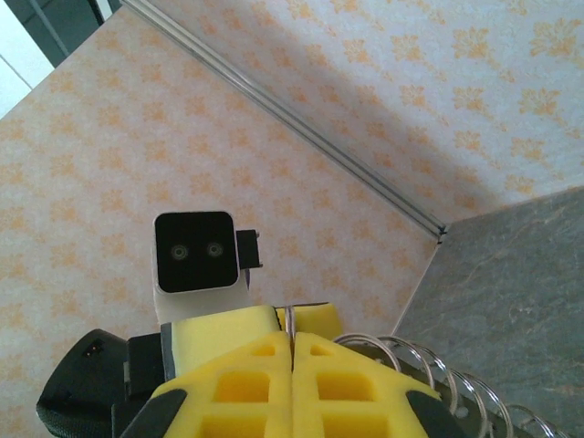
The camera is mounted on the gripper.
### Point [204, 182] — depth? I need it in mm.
805 mm

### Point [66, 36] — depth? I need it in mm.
2440 mm

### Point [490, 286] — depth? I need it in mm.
582 mm

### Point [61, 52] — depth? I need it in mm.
2383 mm

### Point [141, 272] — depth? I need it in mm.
742 mm

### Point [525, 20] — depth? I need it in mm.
413 mm

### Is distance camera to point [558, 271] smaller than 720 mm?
yes

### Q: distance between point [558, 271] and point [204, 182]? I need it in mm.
668 mm

